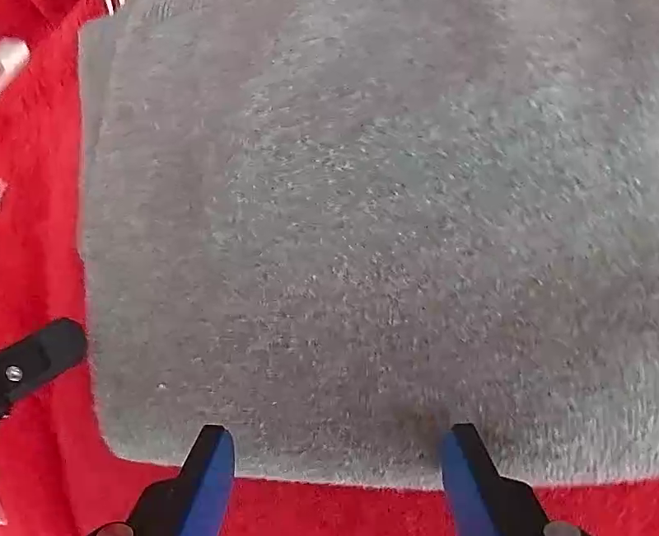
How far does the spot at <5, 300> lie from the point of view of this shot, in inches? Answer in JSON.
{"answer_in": 13}

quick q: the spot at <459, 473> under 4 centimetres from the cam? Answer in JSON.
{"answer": false}

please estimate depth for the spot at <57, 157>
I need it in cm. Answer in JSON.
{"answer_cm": 31}

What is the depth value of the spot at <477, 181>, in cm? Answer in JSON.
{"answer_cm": 12}

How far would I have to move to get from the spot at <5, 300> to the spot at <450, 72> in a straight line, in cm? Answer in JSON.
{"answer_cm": 37}

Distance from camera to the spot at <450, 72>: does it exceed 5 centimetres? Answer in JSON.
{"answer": true}

